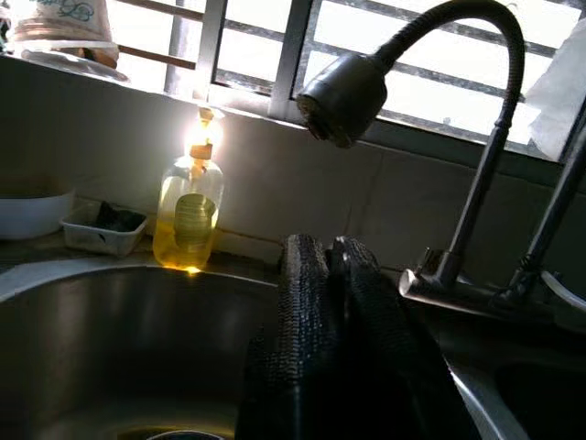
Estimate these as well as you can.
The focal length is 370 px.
<question>I wonder if the point at column 32, row 287 is further away from the camera than the point at column 356, row 115. Yes or no?</question>
<answer>yes</answer>
<question>I wonder if the point at column 387, row 315 is further away from the camera than the point at column 470, row 356. Yes or no?</question>
<answer>no</answer>
<question>What's the depth of the point at column 371, row 16 in this frame?</question>
<answer>530 mm</answer>
